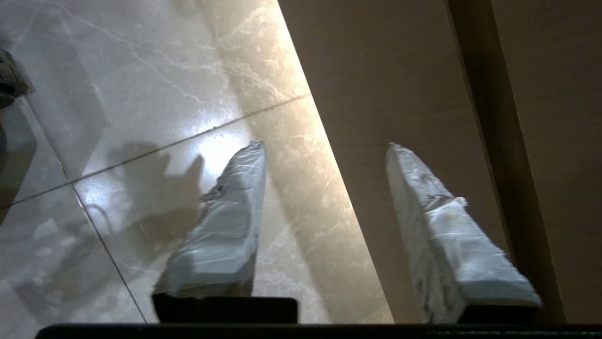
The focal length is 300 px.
> How far does the spot at (360, 63) lie from the point of view of this shot in centimetres?
33.4 cm
> Distance from camera to the spot at (366, 103) minus distance to the spot at (496, 85): what is it in centimetres?
13.9 cm
> How far does the camera sit from the spot at (577, 208) in centimetres?
19.8 cm
> whether the spot at (487, 221) is farther from the viewer than the spot at (123, 145)
Yes or no?
no
